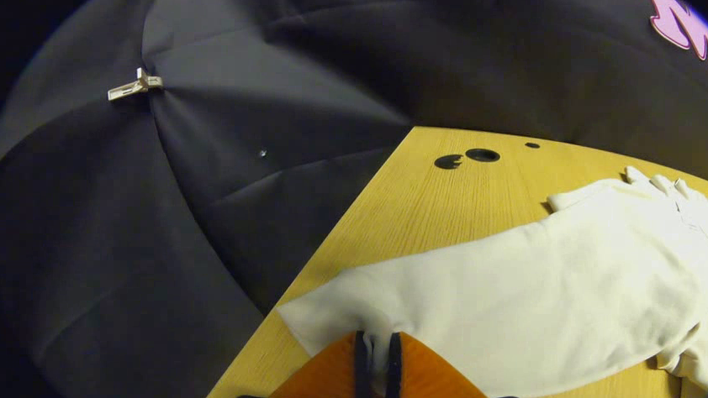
Q: Could you estimate how far the surface at (599,153) is from the camera, in millimeters? Tell me briefly.
A: 344 millimetres or so.
Q: Range to the surface at (457,159), in millimeters? Tell me briefly.
A: Around 368 millimetres.
Q: Please report the distance between the lens and the table @ (425,196). Answer in millimeters. Tell me briefly.
A: The table @ (425,196) sits about 293 millimetres away.
Q: Of the surface at (323,280) and the surface at (445,389), which is a longer way from the camera? Tell me briefly.
A: Probably the surface at (323,280).
Q: Which of the surface at (298,380) and the surface at (246,251) is at the front, depth-wise? Tell me briefly.
A: the surface at (298,380)
